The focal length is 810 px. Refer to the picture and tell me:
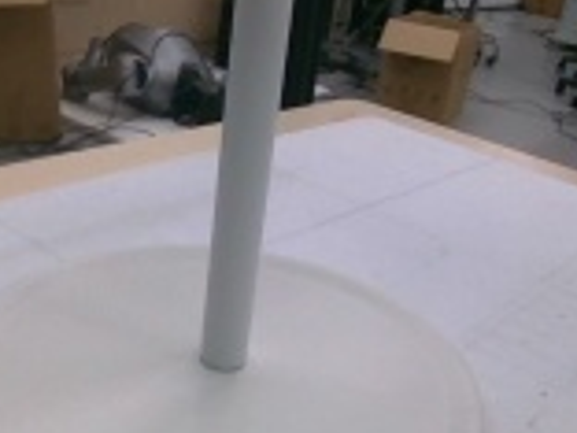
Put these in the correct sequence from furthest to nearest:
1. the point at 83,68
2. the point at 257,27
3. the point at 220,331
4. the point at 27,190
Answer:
the point at 83,68
the point at 27,190
the point at 220,331
the point at 257,27

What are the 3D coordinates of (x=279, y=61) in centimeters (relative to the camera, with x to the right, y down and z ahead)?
(-0.3, -5.0, 26.7)

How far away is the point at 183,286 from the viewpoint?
1.225 ft

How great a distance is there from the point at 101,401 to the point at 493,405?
165 millimetres

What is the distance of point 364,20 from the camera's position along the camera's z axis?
4237mm

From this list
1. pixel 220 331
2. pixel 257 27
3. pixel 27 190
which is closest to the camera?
pixel 257 27

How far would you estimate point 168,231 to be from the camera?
0.460 metres

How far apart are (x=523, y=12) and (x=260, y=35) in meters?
5.135

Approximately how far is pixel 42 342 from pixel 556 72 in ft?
14.710

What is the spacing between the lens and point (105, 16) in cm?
298.7

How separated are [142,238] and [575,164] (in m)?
2.700

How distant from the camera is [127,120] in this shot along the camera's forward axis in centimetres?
255.2

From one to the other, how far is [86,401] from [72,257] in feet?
0.463

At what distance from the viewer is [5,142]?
7.619 feet

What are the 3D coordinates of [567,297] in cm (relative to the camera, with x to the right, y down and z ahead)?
(15.6, 4.6, 44.7)

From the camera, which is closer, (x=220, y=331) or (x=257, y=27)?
(x=257, y=27)

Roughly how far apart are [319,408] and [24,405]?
0.107m

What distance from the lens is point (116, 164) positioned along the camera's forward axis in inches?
21.52

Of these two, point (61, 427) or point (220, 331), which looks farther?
point (220, 331)

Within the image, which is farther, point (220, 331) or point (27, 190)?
point (27, 190)

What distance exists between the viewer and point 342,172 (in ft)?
1.940

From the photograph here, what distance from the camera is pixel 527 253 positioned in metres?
0.498

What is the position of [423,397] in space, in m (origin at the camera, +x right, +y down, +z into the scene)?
(0.054, 0.073, 0.317)
